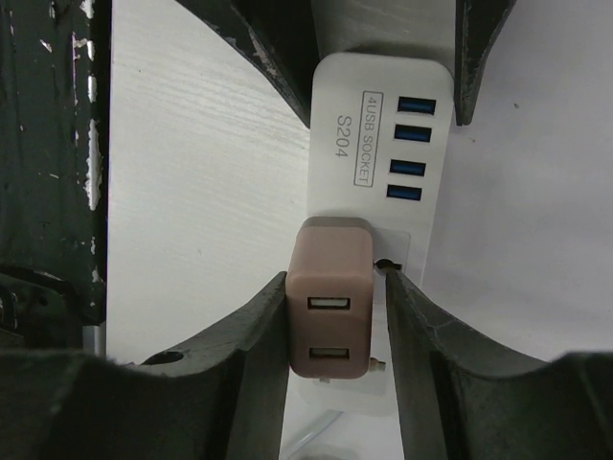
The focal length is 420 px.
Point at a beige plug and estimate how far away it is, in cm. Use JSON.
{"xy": [329, 275], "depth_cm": 11.9}
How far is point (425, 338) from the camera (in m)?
0.084
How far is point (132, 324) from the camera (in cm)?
24.1
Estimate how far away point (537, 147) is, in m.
0.167
